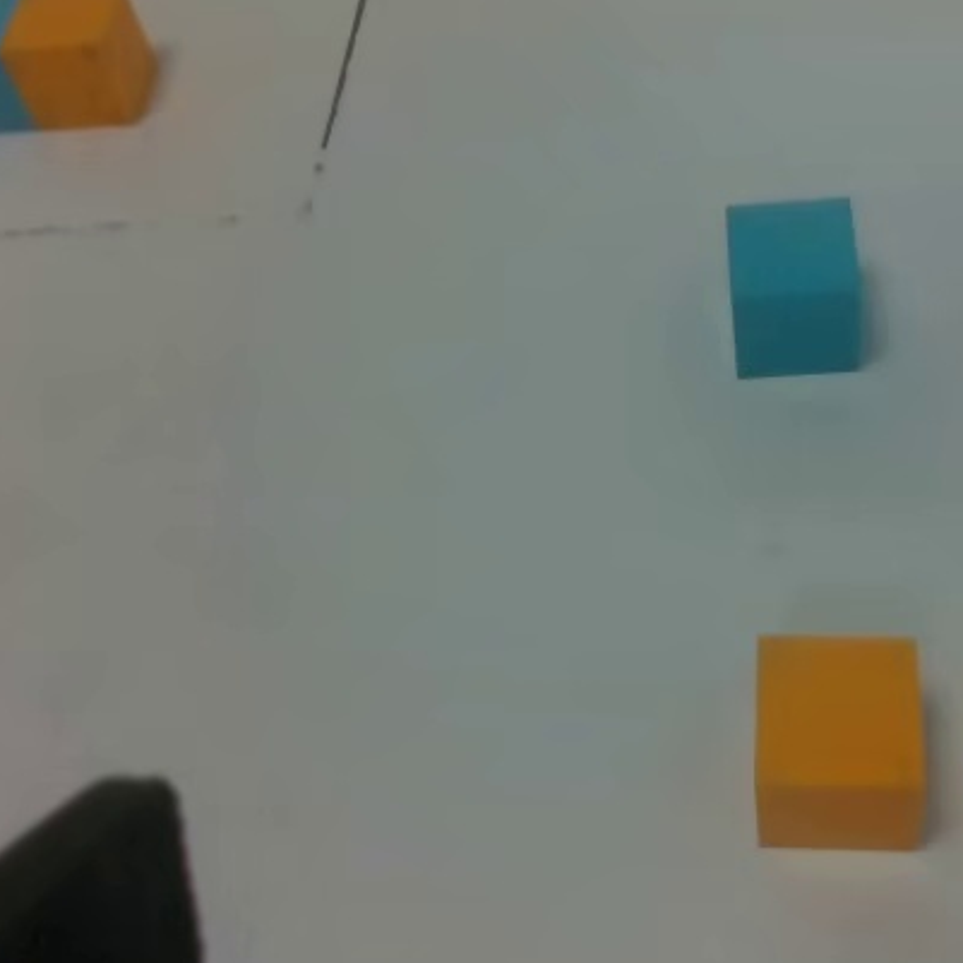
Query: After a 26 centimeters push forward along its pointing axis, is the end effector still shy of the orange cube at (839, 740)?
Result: Nope.
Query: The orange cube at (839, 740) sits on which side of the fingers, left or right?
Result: Right.
